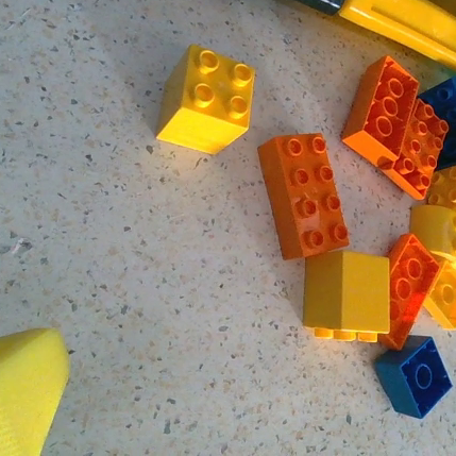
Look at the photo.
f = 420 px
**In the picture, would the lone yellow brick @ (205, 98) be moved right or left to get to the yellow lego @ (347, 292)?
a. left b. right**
b

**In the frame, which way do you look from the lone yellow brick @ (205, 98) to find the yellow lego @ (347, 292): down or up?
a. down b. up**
a

